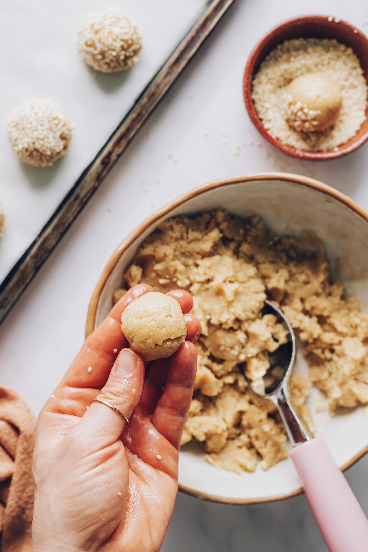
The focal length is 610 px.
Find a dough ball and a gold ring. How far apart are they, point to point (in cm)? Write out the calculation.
Dough ball: pixel (154, 325), depth ≈ 28.9 cm
Gold ring: pixel (111, 407), depth ≈ 27.6 cm
Gap across the image ≈ 4.1 cm
Depth gap = 28.9 - 27.6 = 1.3 cm
Straight-line distance = sqrt(gap across the image^2 + depth gap^2) = sqrt(4.1^2 + 1.3^2) = 4.3 cm
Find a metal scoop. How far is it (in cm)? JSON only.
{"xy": [283, 381], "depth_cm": 35.3}
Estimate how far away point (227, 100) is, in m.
0.396
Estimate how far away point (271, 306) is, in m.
0.360
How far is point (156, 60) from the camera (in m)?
0.396
